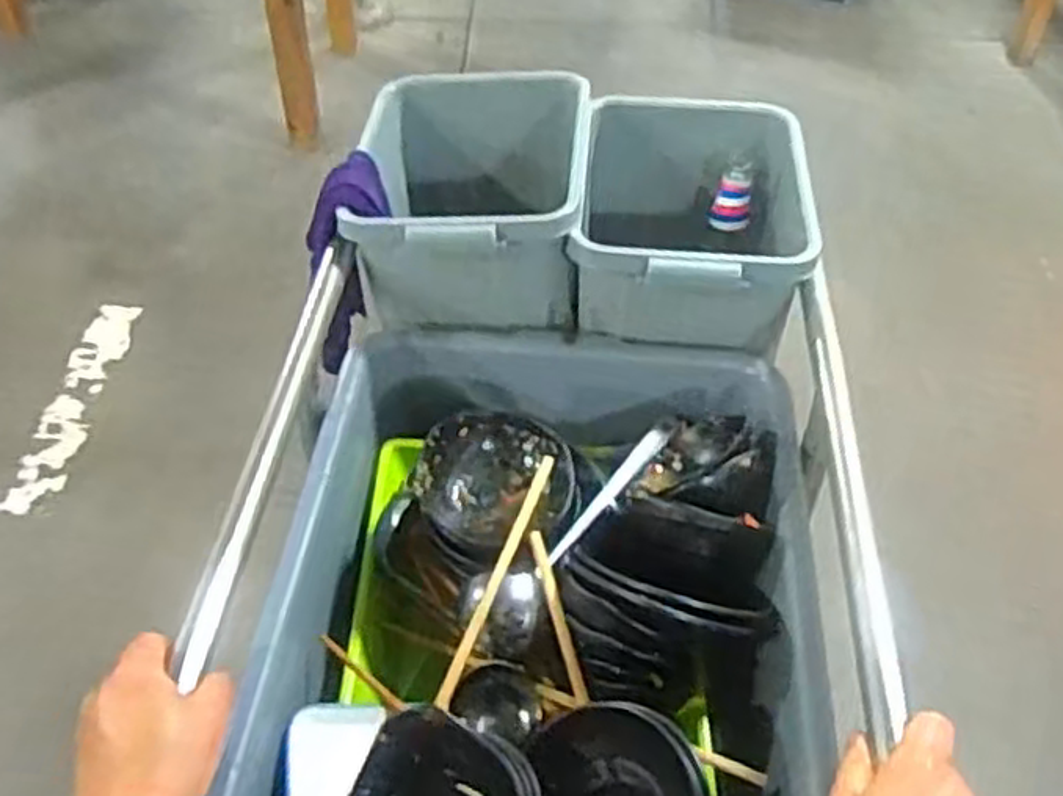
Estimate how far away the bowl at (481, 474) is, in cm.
78.1
